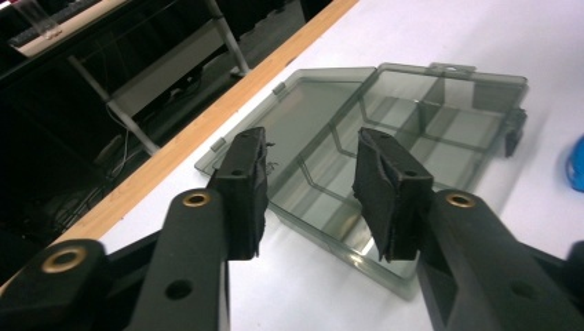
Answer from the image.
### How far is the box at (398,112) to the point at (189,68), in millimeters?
1665 mm

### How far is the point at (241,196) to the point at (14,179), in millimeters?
1843 mm

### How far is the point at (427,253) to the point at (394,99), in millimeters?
282 mm

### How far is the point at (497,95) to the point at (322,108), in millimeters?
179 mm

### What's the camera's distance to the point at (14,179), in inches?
55.0 in

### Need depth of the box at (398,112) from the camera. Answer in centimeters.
31.7 cm

